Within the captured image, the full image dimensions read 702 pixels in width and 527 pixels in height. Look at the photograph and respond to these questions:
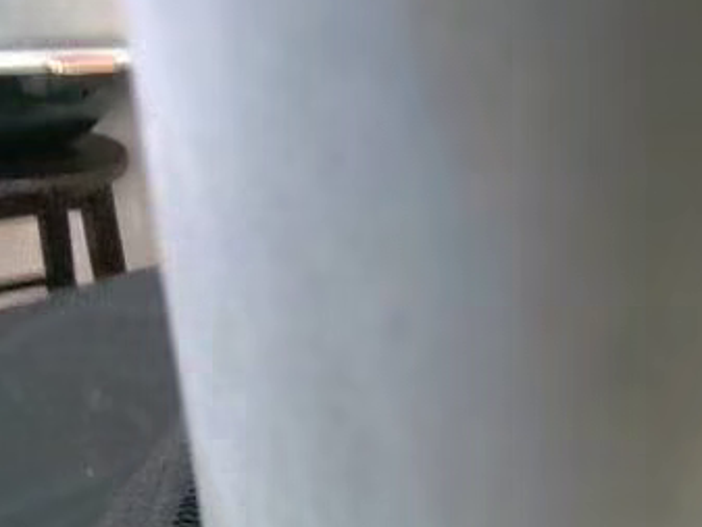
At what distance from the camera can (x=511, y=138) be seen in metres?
0.046

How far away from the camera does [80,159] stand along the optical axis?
0.925 meters

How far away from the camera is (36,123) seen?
885 millimetres

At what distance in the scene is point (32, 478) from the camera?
1.169 ft

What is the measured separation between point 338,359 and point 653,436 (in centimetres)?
2.0

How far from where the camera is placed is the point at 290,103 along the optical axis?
5.0 cm

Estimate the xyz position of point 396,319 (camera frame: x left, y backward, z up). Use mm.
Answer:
(-3, -52, -3)

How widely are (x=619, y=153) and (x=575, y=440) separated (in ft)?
0.060

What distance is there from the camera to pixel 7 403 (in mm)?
406

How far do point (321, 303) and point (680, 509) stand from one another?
0.087 ft

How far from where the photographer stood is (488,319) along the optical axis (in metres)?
0.050

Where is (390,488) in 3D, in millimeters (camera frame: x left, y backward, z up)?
(-3, -56, -15)

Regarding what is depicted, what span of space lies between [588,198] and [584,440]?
0.016 m

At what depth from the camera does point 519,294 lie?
0.049 m

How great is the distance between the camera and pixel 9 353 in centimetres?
45.0

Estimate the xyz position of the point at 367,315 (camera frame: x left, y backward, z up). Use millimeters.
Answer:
(-1, -52, -3)

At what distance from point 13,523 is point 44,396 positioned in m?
0.096
